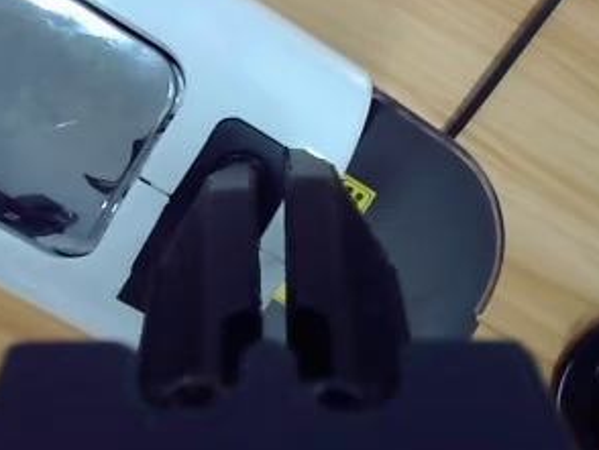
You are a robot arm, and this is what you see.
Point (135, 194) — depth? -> Around 12.6 centimeters.
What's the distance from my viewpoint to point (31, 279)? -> Around 13.3 centimeters.
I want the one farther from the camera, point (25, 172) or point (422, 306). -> Point (422, 306).
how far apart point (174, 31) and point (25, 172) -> Around 4.3 centimeters.
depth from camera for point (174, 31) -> Around 12.8 centimeters.
